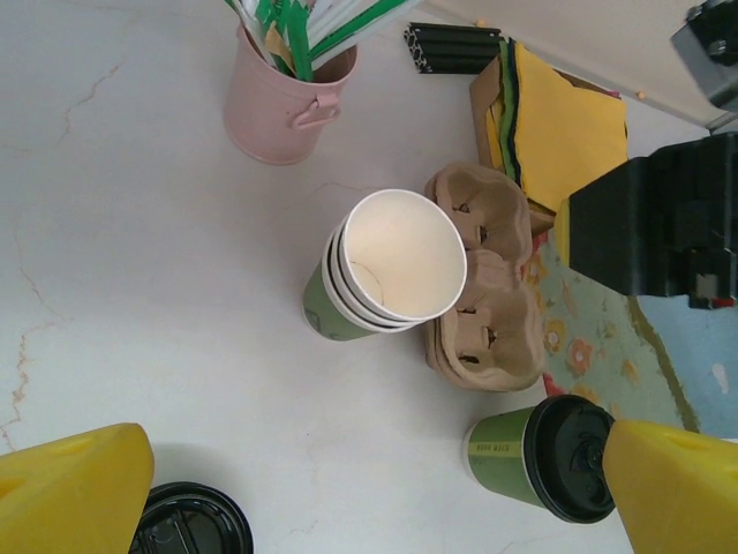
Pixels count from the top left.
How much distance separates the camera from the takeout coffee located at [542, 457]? 31.6 cm
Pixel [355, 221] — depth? 30.3 cm
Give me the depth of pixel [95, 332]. 32.9 cm
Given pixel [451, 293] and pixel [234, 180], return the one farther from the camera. pixel [234, 180]
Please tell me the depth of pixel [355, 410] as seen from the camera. 38.8 cm
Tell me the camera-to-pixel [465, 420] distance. 42.6 cm
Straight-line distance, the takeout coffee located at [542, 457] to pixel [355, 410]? 15.2 cm
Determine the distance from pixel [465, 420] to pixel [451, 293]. 18.4 cm
